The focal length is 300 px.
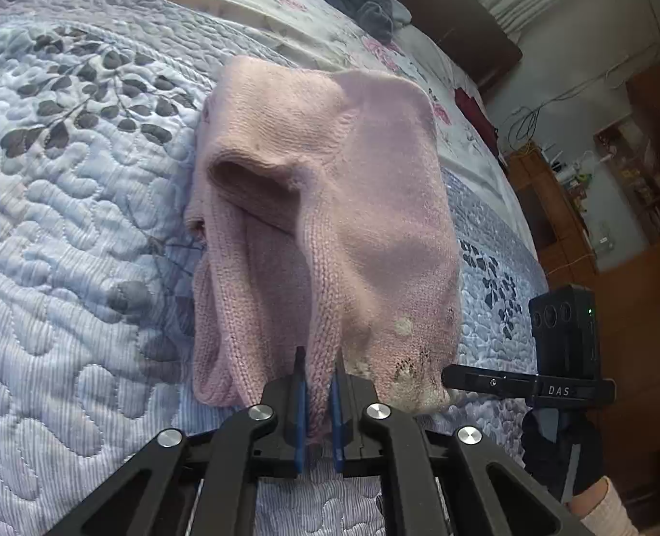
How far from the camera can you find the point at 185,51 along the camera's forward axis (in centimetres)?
21.5

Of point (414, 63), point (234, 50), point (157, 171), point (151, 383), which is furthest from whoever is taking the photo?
point (414, 63)

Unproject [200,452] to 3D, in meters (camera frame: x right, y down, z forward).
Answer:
(-0.035, 0.050, 0.064)

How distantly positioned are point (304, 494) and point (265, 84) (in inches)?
10.22

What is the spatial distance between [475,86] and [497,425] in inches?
64.22

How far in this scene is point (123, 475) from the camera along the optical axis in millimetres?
45

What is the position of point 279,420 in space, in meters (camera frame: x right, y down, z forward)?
(-0.014, 0.045, 0.078)

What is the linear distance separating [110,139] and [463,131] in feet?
3.198

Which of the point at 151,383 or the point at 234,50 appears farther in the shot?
the point at 234,50

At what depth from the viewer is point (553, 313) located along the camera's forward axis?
222 millimetres

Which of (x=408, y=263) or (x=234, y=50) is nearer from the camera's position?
(x=408, y=263)

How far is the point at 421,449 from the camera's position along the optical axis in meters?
0.064

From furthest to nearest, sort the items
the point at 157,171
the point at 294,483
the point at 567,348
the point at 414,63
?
the point at 414,63, the point at 567,348, the point at 157,171, the point at 294,483

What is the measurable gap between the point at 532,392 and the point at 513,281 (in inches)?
17.04

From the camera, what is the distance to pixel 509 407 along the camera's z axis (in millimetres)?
324

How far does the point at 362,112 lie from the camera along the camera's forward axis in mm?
217

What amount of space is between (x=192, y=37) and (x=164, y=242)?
0.885 ft

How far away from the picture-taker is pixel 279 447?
0.068 m

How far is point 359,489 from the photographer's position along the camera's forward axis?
0.487 ft

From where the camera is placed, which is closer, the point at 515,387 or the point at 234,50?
the point at 515,387

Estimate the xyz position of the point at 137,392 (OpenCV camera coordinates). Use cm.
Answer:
(-8.3, 5.3, 10.0)

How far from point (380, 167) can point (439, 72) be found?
1247 mm

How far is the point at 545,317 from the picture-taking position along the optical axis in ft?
0.760
